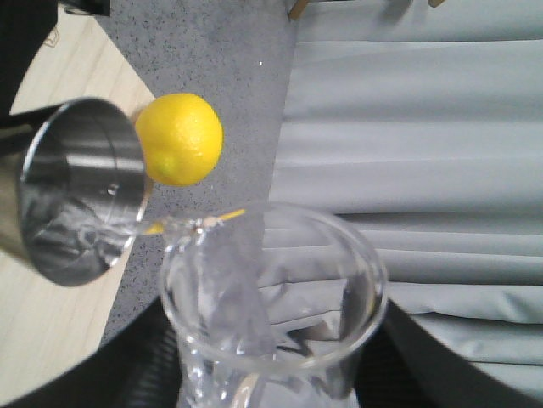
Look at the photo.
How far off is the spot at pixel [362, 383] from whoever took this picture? ~10.1 cm
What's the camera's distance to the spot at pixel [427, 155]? ~66.5 cm
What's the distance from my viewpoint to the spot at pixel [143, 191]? ~12.6 cm
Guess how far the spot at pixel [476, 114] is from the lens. ~68.9 cm
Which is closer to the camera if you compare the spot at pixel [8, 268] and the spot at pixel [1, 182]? the spot at pixel [1, 182]
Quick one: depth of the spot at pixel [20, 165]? ~8.5 cm
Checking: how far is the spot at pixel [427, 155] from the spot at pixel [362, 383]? ~61.5 cm
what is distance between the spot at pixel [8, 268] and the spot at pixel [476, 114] ~68.5 cm
